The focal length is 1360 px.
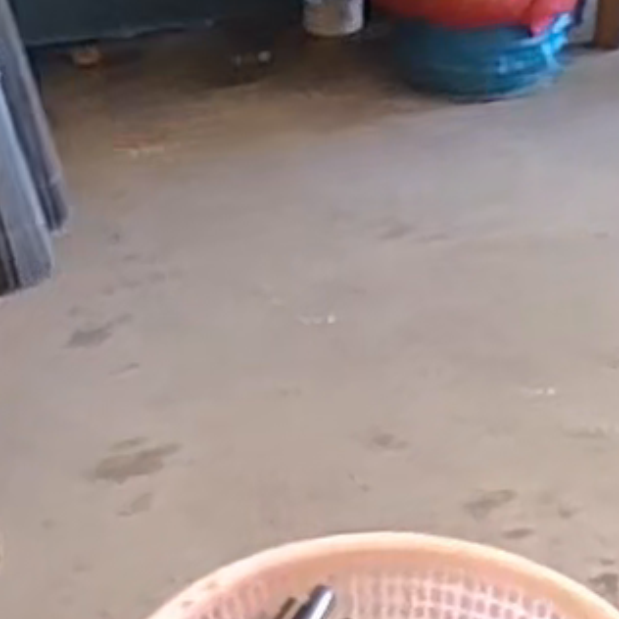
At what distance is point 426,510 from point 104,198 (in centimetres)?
61.5

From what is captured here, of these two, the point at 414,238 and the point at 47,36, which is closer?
the point at 414,238

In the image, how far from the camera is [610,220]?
1424mm

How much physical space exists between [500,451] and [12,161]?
1.969 feet

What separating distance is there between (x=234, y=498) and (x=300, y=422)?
111mm

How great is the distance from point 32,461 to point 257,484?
0.691ft

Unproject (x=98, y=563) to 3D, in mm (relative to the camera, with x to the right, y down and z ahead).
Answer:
(-181, 218, 1155)

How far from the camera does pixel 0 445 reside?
1.26m

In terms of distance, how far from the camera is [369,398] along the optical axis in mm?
1297

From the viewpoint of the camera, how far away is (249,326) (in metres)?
1.39

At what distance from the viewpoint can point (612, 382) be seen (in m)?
1.26

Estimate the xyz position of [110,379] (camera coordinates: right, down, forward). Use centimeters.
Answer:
(-19.7, 6.9, 133.5)

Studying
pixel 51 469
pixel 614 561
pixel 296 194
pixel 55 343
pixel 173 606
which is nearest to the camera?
pixel 173 606

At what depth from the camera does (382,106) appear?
1740 mm

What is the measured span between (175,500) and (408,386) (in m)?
0.25

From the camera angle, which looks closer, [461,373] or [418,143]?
[461,373]

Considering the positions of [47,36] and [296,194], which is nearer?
[296,194]

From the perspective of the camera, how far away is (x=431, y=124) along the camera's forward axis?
1.68 metres

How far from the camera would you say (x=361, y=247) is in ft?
4.86

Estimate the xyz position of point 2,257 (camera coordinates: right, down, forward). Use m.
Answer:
(-0.326, -0.055, 1.427)

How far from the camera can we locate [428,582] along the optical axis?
3.290 feet

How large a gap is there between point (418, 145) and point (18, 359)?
1.845 ft

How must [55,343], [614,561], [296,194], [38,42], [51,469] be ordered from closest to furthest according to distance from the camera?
[614,561] < [51,469] < [55,343] < [296,194] < [38,42]
